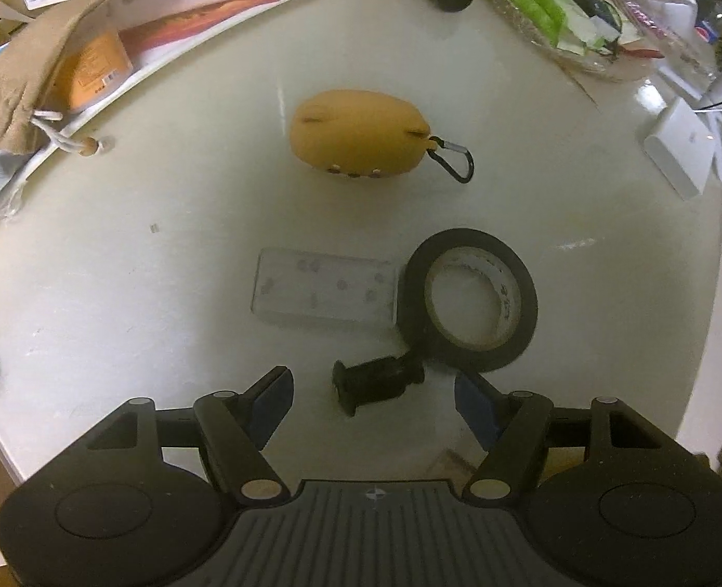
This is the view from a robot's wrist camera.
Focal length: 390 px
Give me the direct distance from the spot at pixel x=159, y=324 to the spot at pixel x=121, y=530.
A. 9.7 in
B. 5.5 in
B.
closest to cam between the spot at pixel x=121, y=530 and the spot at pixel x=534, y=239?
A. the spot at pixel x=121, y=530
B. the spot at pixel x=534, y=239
A.
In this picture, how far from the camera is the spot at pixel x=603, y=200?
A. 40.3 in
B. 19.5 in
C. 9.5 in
C.
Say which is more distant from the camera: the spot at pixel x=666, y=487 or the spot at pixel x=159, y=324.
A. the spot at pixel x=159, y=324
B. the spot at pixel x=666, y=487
A.
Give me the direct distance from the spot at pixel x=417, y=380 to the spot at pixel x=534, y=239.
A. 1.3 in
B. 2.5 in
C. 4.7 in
C.
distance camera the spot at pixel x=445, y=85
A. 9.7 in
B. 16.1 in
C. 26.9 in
A.
